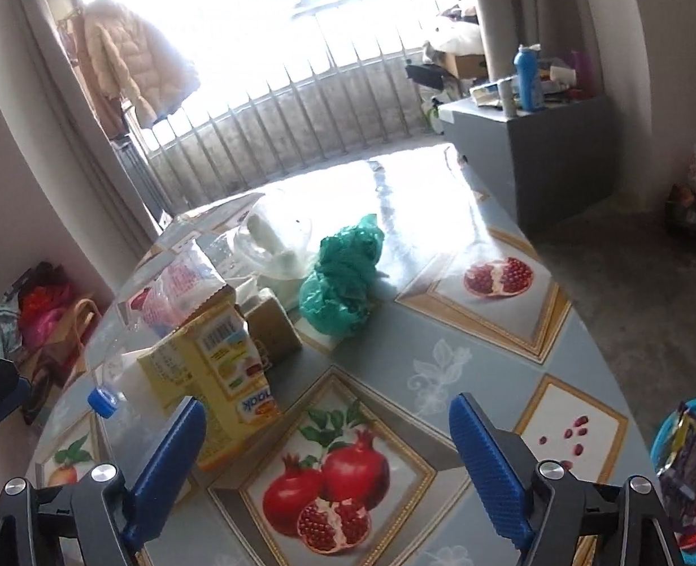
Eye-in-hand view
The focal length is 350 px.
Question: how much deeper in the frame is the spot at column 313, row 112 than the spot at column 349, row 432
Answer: Close to 74.6 inches.

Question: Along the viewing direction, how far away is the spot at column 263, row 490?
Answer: Looks like 7.5 inches.

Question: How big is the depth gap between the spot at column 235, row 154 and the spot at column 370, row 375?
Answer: 78.6 inches more distance.

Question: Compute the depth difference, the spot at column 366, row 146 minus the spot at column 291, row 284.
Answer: 75.5 inches farther.

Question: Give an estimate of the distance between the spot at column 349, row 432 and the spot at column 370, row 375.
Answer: About 1.8 inches, straight-line.

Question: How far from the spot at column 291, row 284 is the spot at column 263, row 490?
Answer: The distance is about 7.7 inches.

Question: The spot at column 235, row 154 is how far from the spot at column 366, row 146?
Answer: Somewhere around 35.8 inches.

